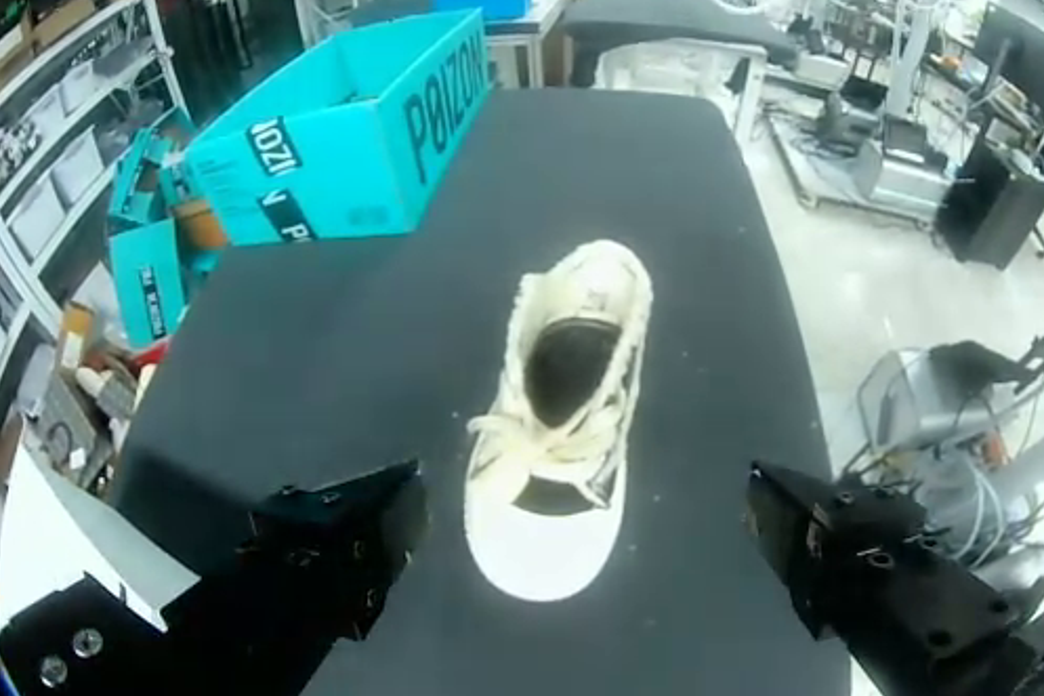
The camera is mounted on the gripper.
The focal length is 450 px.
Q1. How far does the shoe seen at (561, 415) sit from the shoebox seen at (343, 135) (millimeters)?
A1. About 320 millimetres

